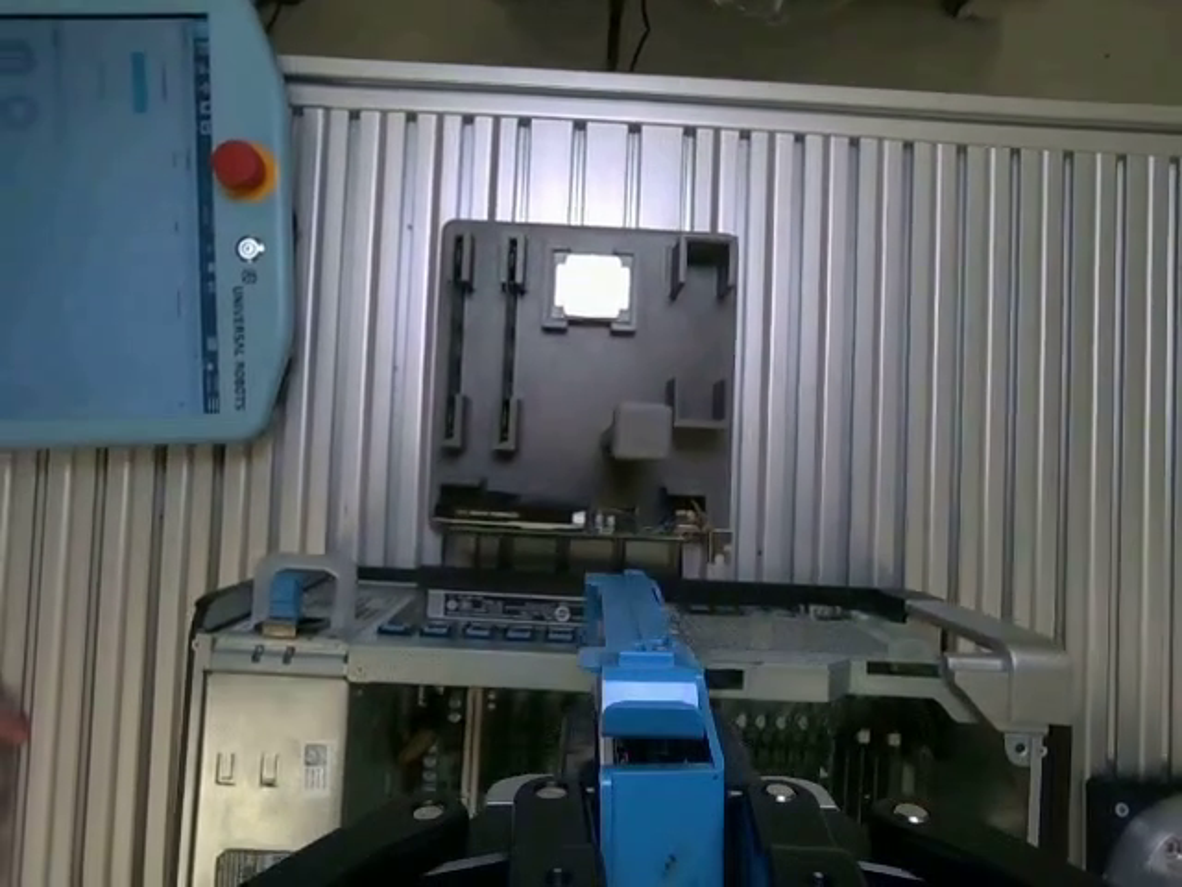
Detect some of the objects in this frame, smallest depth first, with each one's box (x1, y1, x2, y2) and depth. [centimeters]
metal server chassis: [172, 554, 1071, 887]; 32.8 cm
gray plastic block: [606, 403, 674, 462]; 36.3 cm
metal server chassis: [0, 59, 1182, 887]; 52.1 cm

